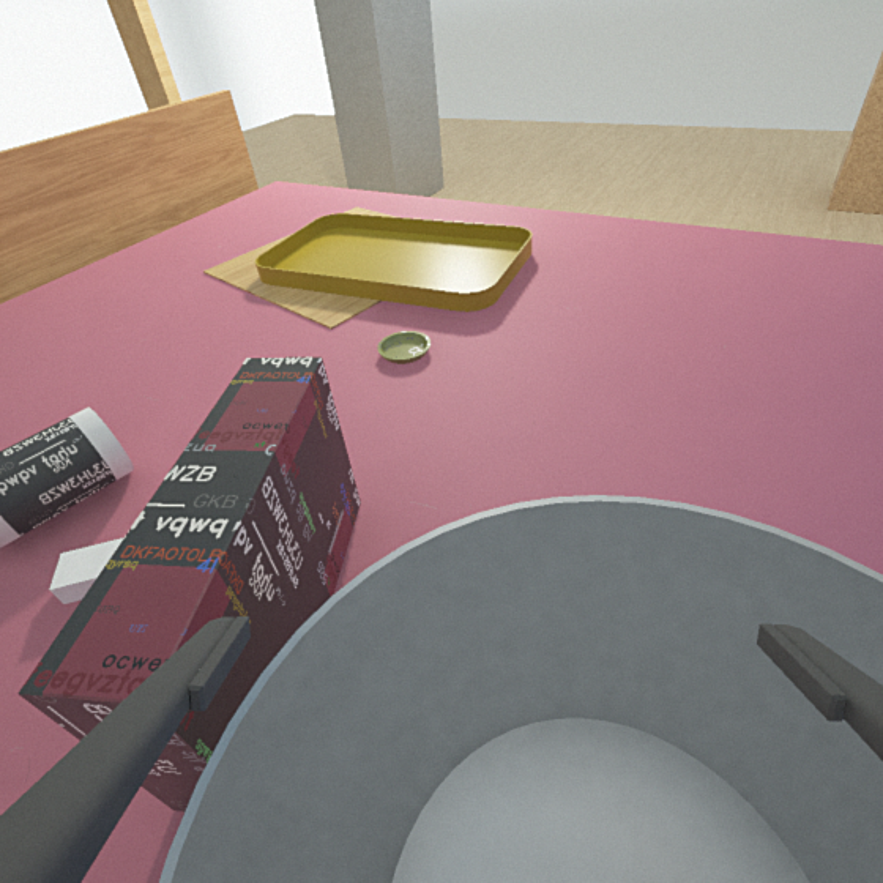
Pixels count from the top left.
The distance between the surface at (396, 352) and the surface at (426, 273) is 17.3 cm.
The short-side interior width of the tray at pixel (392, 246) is 18.7 cm.
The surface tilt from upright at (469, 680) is 24°.
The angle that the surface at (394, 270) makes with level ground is 0°.
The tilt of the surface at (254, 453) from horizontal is 0°.
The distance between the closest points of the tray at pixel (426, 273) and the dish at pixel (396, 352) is 6.1 cm.
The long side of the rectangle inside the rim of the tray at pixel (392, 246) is 31.8 cm.
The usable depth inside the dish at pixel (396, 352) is 0.7 cm.
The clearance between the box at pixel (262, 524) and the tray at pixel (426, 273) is 28.3 cm.
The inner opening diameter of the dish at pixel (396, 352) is 4.7 cm.
